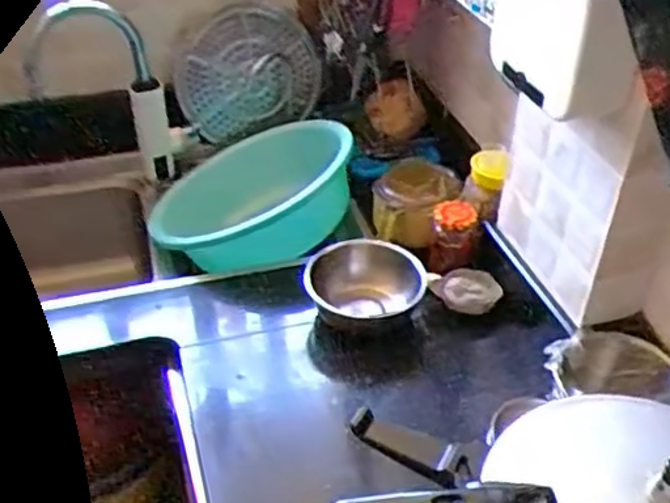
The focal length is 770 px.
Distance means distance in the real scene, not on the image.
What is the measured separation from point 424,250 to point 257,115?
0.44m

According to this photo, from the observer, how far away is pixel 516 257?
1.11m

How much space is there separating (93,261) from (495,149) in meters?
0.76

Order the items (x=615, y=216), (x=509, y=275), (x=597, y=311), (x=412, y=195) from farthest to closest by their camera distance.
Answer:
(x=412, y=195) > (x=509, y=275) > (x=597, y=311) > (x=615, y=216)

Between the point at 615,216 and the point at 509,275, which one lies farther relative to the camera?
the point at 509,275

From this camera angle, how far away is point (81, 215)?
140.0 cm

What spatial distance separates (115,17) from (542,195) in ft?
2.37

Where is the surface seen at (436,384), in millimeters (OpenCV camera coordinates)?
(138, 181, 1046)

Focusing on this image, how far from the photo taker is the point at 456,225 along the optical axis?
1167 mm

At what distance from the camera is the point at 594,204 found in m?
0.93

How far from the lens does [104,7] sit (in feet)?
3.97

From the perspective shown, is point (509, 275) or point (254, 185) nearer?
point (509, 275)

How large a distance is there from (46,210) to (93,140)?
0.15 metres

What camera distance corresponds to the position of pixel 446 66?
1.29 m

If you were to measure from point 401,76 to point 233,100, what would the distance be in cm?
31.1

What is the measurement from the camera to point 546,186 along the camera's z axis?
1.02 meters

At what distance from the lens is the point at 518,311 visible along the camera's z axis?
111.1 cm

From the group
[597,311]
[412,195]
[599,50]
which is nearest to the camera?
[599,50]

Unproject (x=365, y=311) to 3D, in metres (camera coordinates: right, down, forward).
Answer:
(0.045, 0.088, 1.133)

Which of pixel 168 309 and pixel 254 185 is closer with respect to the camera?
pixel 168 309

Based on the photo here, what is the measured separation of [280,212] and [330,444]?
37.1cm

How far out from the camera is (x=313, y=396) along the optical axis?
106.2 centimetres

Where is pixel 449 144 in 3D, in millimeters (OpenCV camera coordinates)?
(212, -197, 1426)
